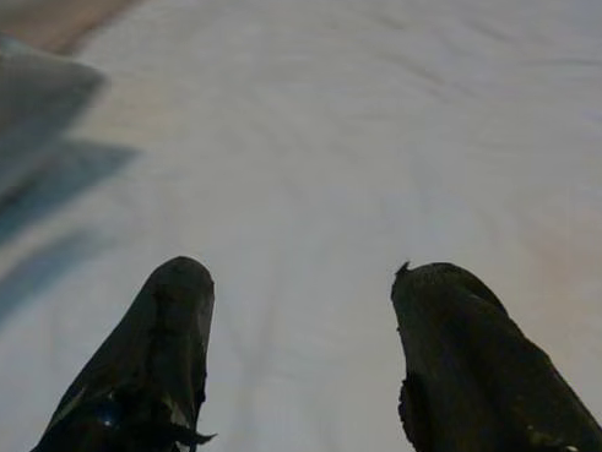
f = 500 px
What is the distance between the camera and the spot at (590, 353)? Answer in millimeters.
268 millimeters

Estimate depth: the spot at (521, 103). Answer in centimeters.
45.3 centimeters

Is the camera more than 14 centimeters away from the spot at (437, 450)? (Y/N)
N

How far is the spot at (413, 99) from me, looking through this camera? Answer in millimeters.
472 millimeters

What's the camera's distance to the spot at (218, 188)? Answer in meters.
0.392 meters

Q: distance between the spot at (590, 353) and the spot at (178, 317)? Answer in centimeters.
26.1 centimeters

